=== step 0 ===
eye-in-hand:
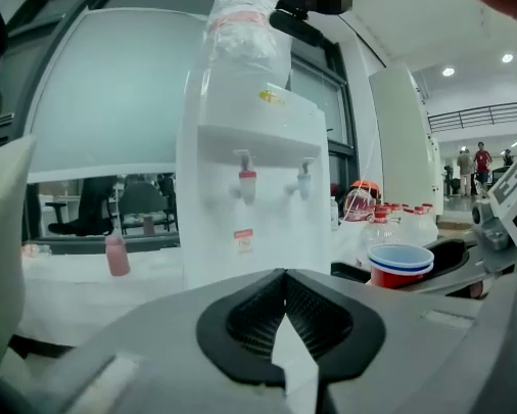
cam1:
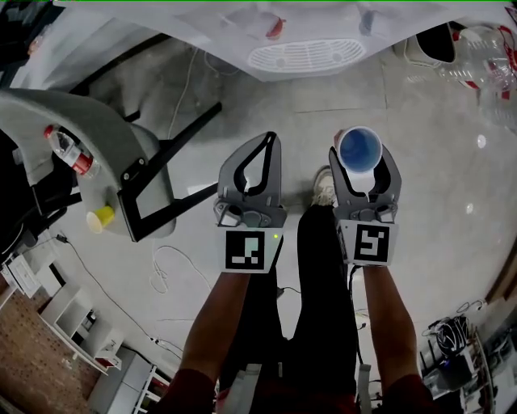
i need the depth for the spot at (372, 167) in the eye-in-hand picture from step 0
117.9 centimetres.

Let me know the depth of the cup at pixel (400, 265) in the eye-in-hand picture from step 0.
9.9 centimetres.

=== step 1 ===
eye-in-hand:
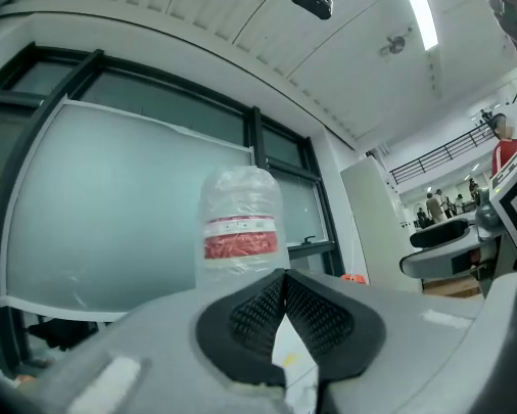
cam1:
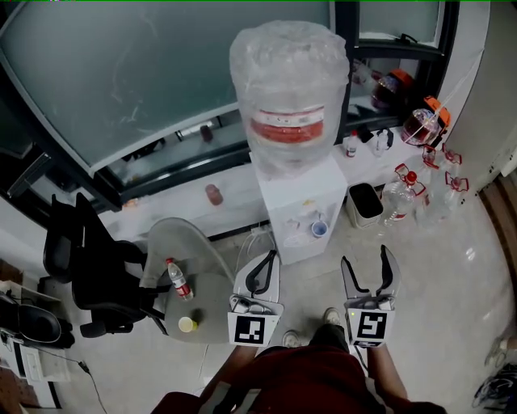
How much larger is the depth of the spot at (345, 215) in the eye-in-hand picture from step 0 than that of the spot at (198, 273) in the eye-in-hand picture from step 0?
95.7 centimetres.

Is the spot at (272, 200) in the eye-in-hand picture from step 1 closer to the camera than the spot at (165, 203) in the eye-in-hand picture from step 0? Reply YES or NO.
YES.

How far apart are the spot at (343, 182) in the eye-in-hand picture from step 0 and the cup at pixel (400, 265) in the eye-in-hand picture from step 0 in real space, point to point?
162.1 centimetres.

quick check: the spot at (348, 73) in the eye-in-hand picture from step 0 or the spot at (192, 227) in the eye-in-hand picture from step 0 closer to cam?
The spot at (192, 227) in the eye-in-hand picture from step 0.

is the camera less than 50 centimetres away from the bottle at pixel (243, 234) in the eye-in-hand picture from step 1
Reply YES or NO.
YES.

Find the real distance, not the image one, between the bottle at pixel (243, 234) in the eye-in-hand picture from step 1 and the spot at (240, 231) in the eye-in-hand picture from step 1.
1.0 centimetres.

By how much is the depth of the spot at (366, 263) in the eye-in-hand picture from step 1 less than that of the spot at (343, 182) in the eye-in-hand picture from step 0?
22.1 centimetres.

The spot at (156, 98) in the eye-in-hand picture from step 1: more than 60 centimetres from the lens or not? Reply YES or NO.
YES.

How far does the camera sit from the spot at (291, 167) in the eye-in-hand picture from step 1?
151.9 centimetres.

